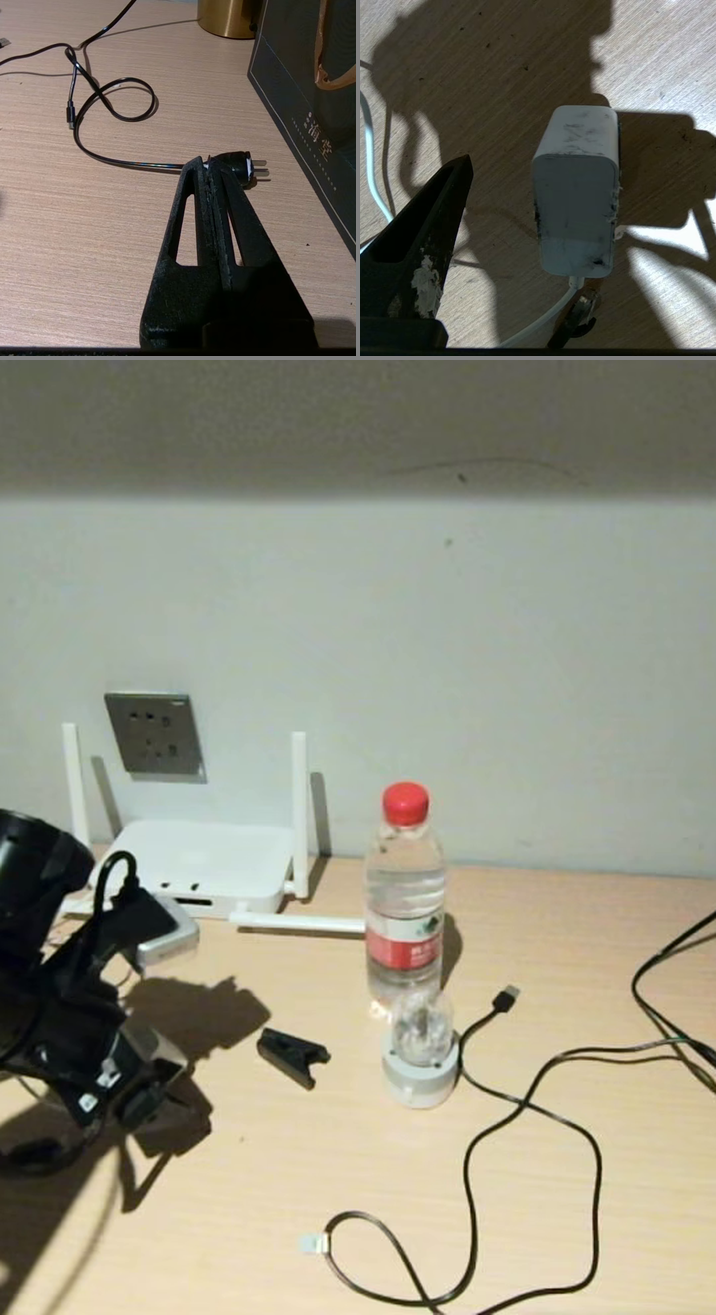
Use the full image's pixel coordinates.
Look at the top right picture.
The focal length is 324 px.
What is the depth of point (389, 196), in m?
0.172
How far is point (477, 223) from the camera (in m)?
0.168
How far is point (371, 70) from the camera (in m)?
0.155
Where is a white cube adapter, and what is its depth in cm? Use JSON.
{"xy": [576, 197], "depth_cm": 10.0}
